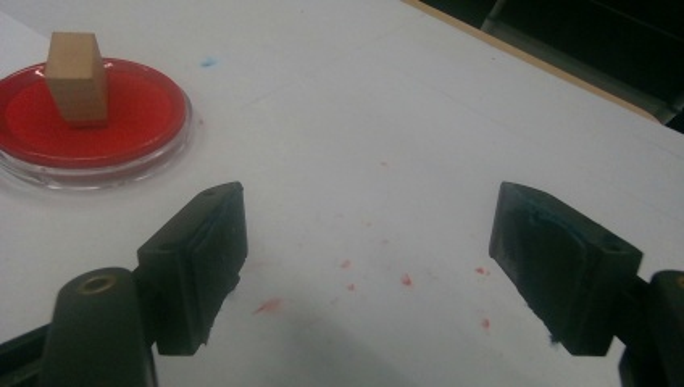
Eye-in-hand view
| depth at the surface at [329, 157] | 19.2 cm |
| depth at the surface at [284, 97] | 21.8 cm |
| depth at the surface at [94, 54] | 14.5 cm |
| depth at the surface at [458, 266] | 16.4 cm |
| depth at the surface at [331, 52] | 27.3 cm |
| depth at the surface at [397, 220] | 17.4 cm |
